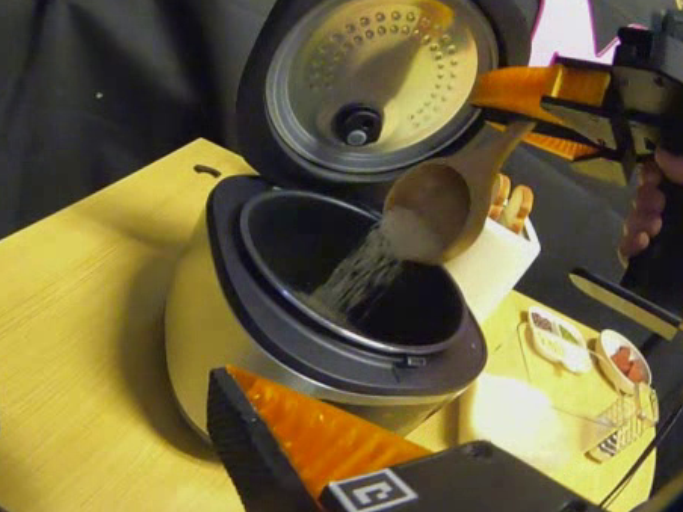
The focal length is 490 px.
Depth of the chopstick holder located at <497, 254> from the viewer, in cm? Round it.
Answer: 66 cm
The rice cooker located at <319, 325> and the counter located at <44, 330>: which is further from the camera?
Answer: the counter
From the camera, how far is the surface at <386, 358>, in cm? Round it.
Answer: 30 cm
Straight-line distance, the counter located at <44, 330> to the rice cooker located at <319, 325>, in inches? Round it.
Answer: 9 in
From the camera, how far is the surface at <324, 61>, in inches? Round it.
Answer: 14 in
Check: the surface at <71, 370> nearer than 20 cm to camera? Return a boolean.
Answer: false
